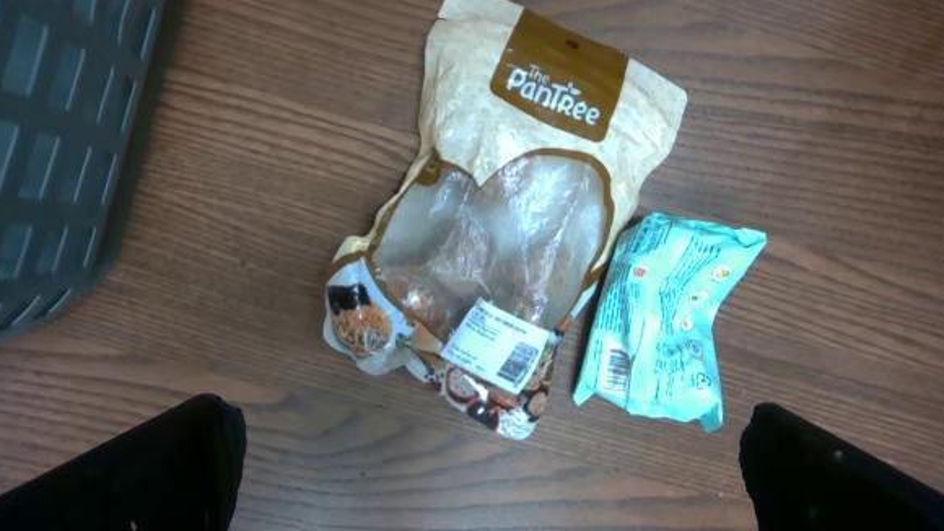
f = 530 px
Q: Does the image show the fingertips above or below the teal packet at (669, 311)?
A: Below
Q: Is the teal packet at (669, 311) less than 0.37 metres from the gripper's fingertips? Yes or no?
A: Yes
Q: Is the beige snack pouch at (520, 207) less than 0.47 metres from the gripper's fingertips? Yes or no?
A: Yes
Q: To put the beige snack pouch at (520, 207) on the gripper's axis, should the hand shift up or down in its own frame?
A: Down
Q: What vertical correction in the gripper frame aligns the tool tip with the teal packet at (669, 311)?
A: 0.092 metres down
